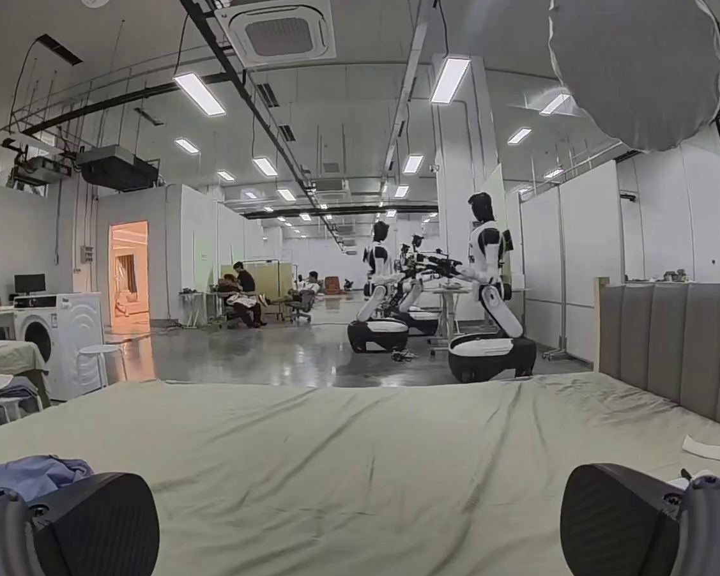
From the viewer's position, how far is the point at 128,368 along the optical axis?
12.285 feet

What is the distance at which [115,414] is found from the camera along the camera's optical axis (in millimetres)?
913

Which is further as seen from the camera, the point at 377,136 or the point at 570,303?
the point at 377,136

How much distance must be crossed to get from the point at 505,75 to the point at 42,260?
35.507 ft

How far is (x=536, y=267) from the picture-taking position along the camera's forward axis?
4.127 metres

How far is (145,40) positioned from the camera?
4.629 metres

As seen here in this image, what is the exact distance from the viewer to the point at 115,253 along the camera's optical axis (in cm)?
732.6

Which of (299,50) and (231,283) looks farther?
(231,283)

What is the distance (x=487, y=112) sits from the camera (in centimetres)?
635.9

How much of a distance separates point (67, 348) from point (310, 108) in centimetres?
745.9

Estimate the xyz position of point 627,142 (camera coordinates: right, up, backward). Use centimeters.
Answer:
(115.2, 63.8, -122.1)

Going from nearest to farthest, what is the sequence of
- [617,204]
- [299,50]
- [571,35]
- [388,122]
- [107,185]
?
[571,35], [617,204], [299,50], [107,185], [388,122]

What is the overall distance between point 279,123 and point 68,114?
5.182m

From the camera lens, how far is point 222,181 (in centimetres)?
872.3

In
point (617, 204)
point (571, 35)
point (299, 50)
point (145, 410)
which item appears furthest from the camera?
point (299, 50)

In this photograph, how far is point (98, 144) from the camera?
6.454 m

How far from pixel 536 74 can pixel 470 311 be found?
5511mm

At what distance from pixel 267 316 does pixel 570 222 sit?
255.72 inches

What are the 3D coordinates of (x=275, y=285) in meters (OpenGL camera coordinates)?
(-1.898, 0.057, -8.053)

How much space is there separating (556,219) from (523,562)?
3.880 meters

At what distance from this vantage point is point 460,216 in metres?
6.502

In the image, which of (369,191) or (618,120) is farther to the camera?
(369,191)

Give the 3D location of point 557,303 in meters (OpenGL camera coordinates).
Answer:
(2.166, -0.150, -3.623)
